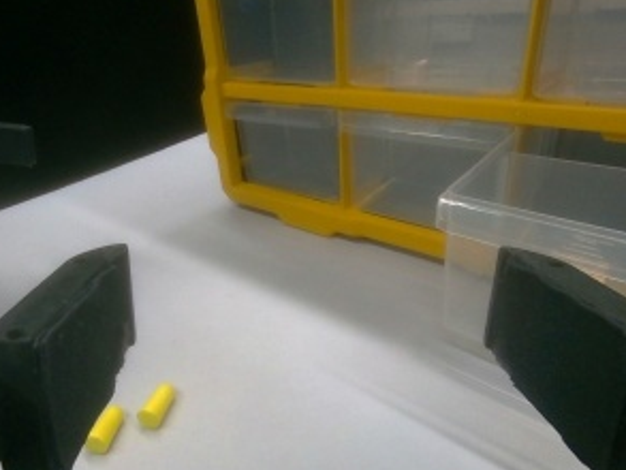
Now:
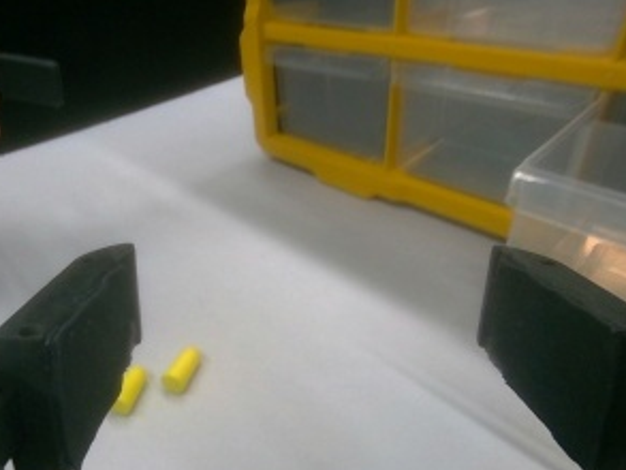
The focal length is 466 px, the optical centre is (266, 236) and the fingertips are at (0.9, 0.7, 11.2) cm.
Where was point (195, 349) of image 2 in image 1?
[169, 385]
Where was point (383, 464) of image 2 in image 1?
out of view
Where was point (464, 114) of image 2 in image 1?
[407, 154]
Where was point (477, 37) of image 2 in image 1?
[409, 87]
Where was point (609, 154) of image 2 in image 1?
[533, 182]
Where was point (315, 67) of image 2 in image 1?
[271, 119]
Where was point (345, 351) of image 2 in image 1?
[314, 378]
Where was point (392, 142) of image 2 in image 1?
[345, 183]
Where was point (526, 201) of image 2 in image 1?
[457, 225]
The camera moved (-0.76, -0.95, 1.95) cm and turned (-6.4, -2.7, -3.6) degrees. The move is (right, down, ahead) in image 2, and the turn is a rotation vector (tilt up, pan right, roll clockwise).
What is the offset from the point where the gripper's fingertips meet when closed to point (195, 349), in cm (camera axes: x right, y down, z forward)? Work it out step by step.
Same point in image 1: (169, 385)
Lens distortion: small
With the camera's turn undone = (169, 385) rotated by (6.4, 2.7, 3.6) degrees = (187, 323)
Disparity in y = 323 - 349 = -26 px
Pixels from centre = 323 - 236 = 87 px
Depth = (focal length · move down - pixels from centre · move ahead) / disparity = (466 · (-0.95) - 87 · 1.95) / (-26) = (-442.7 - 169.65) / (-26) = -612.35 / (-26) = 23.6 cm
Right of the camera = (x - centre x) · depth / focal length = (195 - 266) · 23.6 / 466 = -3.6 cm
Down from the camera = (y - centre y) · depth / focal length = (349 - 236) · 23.6 / 466 = 5.7 cm
Offset = (right, down, depth) - fingertips = (-3.6, 5.7, 23.6) - (0.9, 0.7, 11.2) = (-4.5, 5.0, 12.4) cm
Is that point where the fingertips would close? no
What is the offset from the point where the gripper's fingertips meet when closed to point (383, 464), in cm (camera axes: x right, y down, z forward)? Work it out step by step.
Same point in image 1: out of view, so can't triangulate
Depth ≈ 19.1 cm
Right of the camera = (x - centre x) · depth / focal length = (383 - 266) · 19.1 / 466 = 4.8 cm
Down from the camera = (y - centre y) · depth / focal length = (464 - 236) · 19.1 / 466 = 9.3 cm
Offset = (right, down, depth) - fingertips = (4.8, 9.3, 19.1) - (0.9, 0.7, 11.2) = (3.9, 8.6, 7.9) cm
Is that point where the fingertips would close? no
